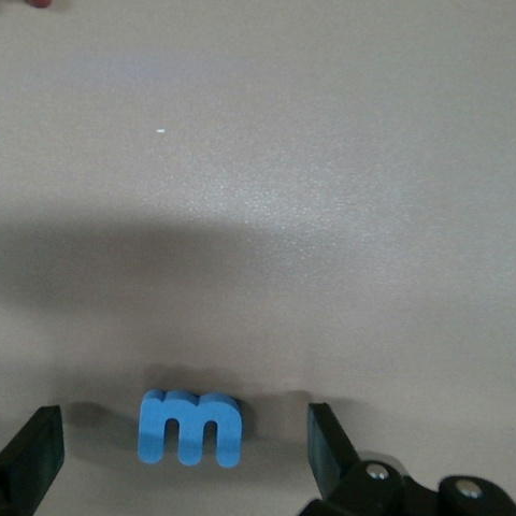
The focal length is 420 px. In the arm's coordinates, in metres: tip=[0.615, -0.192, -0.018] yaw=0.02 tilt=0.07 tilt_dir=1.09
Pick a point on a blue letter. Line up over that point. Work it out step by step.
Blue letter: pixel (188, 427)
Where the gripper would land: (186, 411)
Error right in the image ≈ 0.001 m
Error up in the image ≈ 0.004 m
Image right, in the arm's axes = (cos(yaw), sin(yaw)) = (cos(0.02), sin(0.02)) = (1.000, 0.020)
Image up, in the arm's axes = (-sin(yaw), cos(yaw)) = (-0.020, 1.000)
Move = error right × image right + error up × image up = 0.001 × (1.000, 0.020) + 0.004 × (-0.020, 1.000) = (0.001, 0.004) m
Goal = tip + move = (0.615, -0.192) + (0.001, 0.004) = (0.616, -0.188) m
Distance to move = √(0.001² + 0.004²) = 0.004 m
Lined up to begin with (within 0.02 m)? 0.004 < 0.02, so yes
